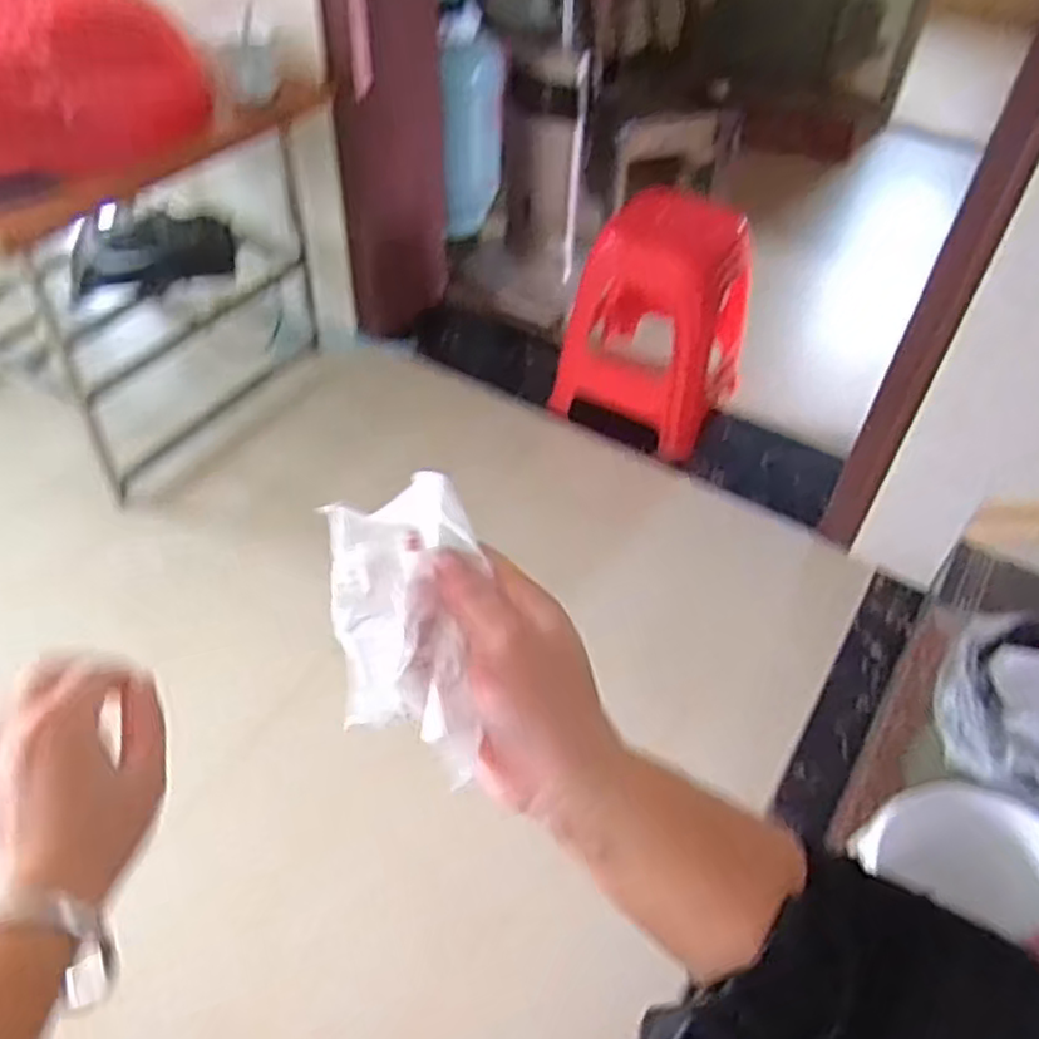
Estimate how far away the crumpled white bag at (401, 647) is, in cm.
36.0
